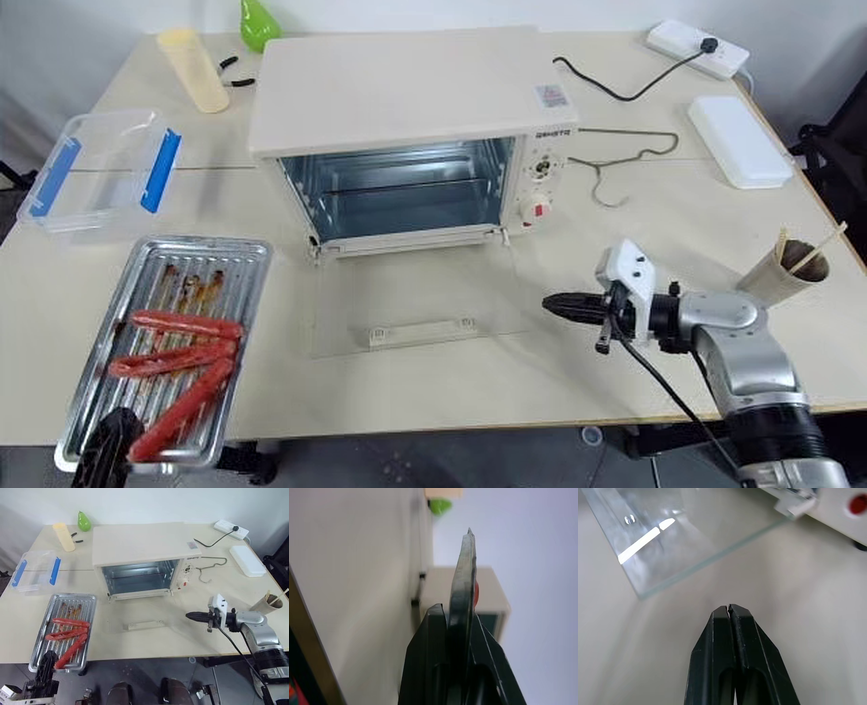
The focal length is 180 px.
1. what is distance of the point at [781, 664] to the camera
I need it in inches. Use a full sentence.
Relative to the camera, the point at [781, 664] sits at a depth of 2.3 inches.
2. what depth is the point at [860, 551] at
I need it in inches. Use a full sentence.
The depth of the point at [860, 551] is 6.0 inches.
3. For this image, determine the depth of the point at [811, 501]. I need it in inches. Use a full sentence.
The point at [811, 501] lies at roughly 5.6 inches from the camera.
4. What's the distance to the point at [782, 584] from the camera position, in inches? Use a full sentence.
In camera coordinates, the point at [782, 584] has a depth of 5.5 inches.
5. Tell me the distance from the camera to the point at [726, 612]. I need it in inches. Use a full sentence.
Relative to the camera, the point at [726, 612] sits at a depth of 3.2 inches.
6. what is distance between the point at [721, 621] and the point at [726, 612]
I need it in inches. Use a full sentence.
The segment joining the point at [721, 621] and the point at [726, 612] has a length of 0.4 inches.
